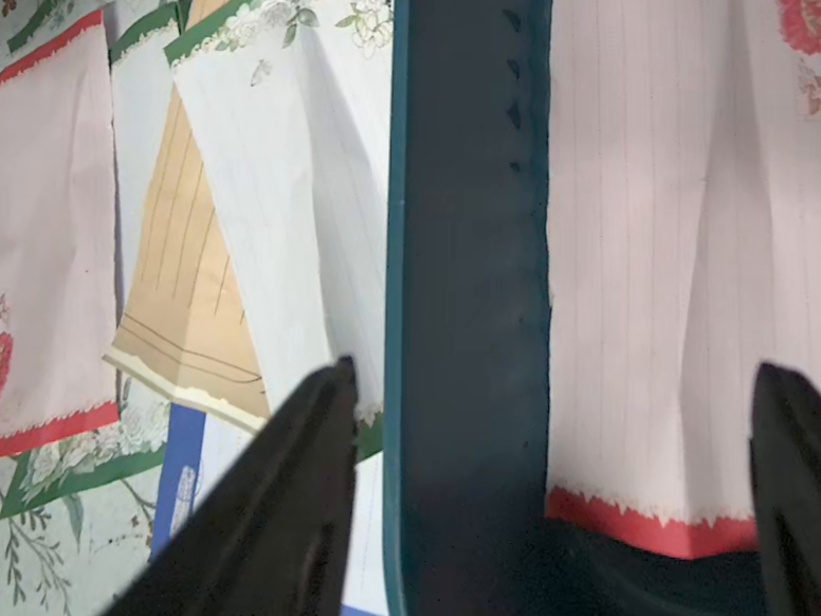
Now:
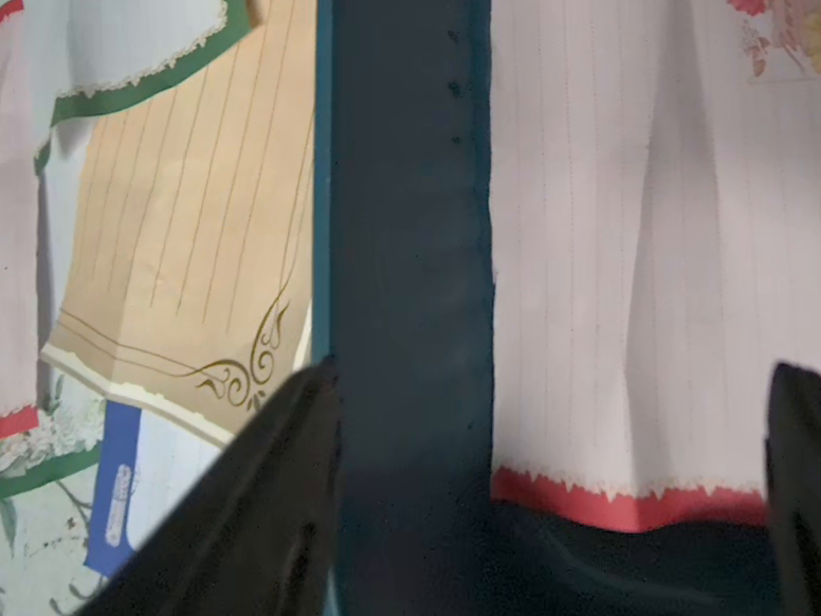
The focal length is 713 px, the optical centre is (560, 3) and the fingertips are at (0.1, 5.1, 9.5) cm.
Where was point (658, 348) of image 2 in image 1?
[712, 378]
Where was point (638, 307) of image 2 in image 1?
[692, 336]
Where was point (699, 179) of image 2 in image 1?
[754, 213]
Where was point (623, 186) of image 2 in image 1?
[679, 217]
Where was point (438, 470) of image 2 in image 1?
[494, 486]
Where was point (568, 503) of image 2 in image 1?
[622, 526]
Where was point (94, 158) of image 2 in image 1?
[161, 169]
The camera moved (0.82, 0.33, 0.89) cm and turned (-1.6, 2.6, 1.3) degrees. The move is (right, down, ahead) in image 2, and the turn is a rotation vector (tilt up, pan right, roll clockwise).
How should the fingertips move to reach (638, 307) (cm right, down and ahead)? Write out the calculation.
In image 1: (692, 336)
Lens distortion: small
Corrected for the turn = (692, 336) rotated by (1.6, -2.6, -1.3) degrees = (664, 307)
Disparity in x = 664 - 638 = 26 px
Pixels from centre = 664 - 560 = 104 px
Depth = (focal length * move right - pixels from centre * move ahead) / disparity = (713 * 0.82 - 104 * 0.89) / 26 = (584.66 - 92.56) / 26 = 492.1 / 26 = 18.9 cm
Right of the camera ≈ 2.1 cm
Down from the camera ≈ 7.5 cm
Offset = (right, down, depth) - fingertips = (2.1, 7.5, 18.9) - (0.1, 5.1, 9.5) = (2.0, 2.4, 9.4) cm
If I closed now, would that point be between the fingertips? no
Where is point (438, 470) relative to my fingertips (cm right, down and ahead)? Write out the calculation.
In image 1: (494, 486)
Lens distortion: small
Corrected for the turn = (494, 486) rotated by (1.6, -2.6, -1.3) degrees = (473, 461)
Disparity in x = 473 - 438 = 35 px
Pixels from centre = 473 - 560 = -87 px
Depth = (focal length * move right - pixels from centre * move ahead) / disparity = (713 * 0.82 - (-87) * 0.89) / 35 = (584.66 - (-77.43)) / 35 = 662.09 / 35 = 18.9 cm
Right of the camera ≈ -3.2 cm
Down from the camera ≈ 11.6 cm
Offset = (right, down, depth) - fingertips = (-3.2, 11.6, 18.9) - (0.1, 5.1, 9.5) = (-3.3, 6.5, 9.4) cm
If I closed now, would that point be between the fingertips? no
